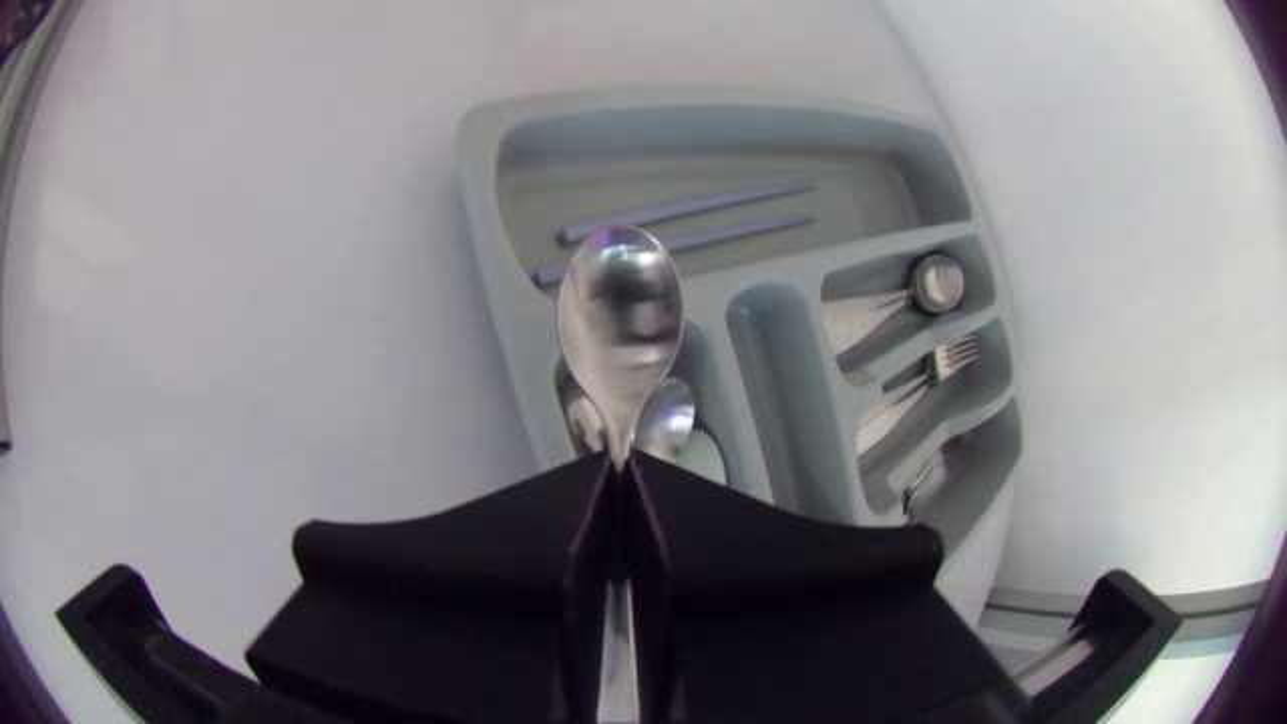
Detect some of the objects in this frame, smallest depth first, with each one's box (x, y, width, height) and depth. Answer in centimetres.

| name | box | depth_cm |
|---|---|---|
| gray chopstick | [531, 213, 285, 75] | 17.6 |
| gray chopstick | [557, 181, 259, 64] | 18.3 |
| gray cutlery tray | [456, 88, 564, 465] | 19.6 |
| metal measuring spoon | [907, 253, 58, 61] | 28.2 |
| silver fork | [857, 334, 122, 123] | 28.5 |

